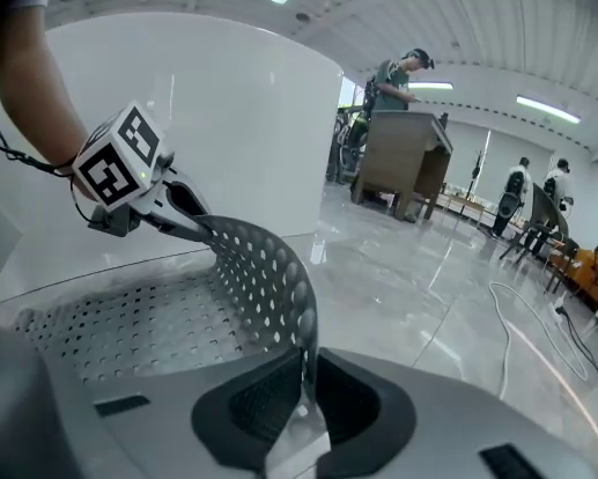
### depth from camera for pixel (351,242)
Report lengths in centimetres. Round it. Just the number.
62

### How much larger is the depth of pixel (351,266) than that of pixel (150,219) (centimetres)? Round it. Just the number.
27

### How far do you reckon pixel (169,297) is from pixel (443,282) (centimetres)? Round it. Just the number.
71

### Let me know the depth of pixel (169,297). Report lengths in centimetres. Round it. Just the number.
27

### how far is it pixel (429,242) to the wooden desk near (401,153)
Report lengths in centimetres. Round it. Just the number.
64

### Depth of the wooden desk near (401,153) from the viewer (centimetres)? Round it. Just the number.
104

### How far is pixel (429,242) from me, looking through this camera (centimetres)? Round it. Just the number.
80

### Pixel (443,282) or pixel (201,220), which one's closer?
pixel (201,220)

